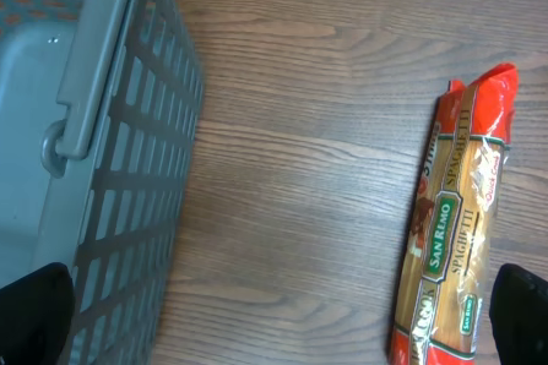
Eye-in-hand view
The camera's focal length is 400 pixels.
Lining my fingers up with the grey basket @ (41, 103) takes a sideways move of 10.3 inches left.
Along the gripper's pointing direction, the grey basket lies ahead of the fingertips by 13.5 inches.
